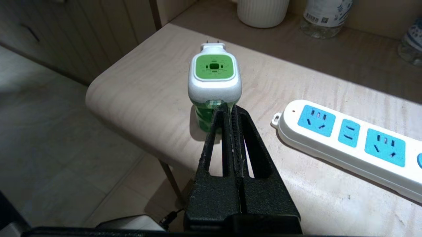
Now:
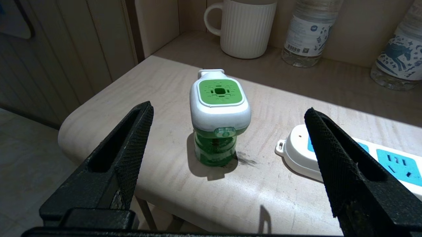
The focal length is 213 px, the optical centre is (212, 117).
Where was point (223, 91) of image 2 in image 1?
[217, 66]
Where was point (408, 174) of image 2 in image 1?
[392, 154]
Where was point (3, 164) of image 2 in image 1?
[51, 117]
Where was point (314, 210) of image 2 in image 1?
[295, 178]
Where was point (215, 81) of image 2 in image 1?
[212, 56]
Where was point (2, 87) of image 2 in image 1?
[45, 48]
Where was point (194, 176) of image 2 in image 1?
[193, 140]
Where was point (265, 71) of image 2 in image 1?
[279, 41]
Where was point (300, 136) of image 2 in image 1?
[293, 111]
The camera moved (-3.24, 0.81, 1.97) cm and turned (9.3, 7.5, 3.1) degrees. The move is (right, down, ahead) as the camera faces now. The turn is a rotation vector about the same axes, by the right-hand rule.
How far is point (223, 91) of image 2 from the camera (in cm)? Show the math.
In image 1: (217, 66)
Lens distortion: small
Corrected for the turn = (217, 66) rotated by (-9.3, -7.5, -3.1) degrees = (187, 102)
Shift in x = 187 - 223 = -36 px
Pixels from centre = 187 - 212 = -25 px
Depth = (focal length * move right - pixels from centre * move ahead) / shift = (213 * (-3.24) - (-25) * 1.97) / (-36) = (-690.12 - (-49.25)) / (-36) = -640.87 / (-36) = 17.8 cm
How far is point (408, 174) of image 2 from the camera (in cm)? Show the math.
In image 1: (392, 154)
Lens distortion: small
Corrected for the turn = (392, 154) rotated by (-9.3, -7.5, -3.1) degrees = (357, 177)
Shift in x = 357 - 408 = -51 px
Pixels from centre = 357 - 212 = 145 px
Depth = (focal length * move right - pixels from centre * move ahead) / shift = (213 * (-3.24) - 145 * 1.97) / (-51) = (-690.12 - 285.65) / (-51) = -975.77 / (-51) = 19.1 cm
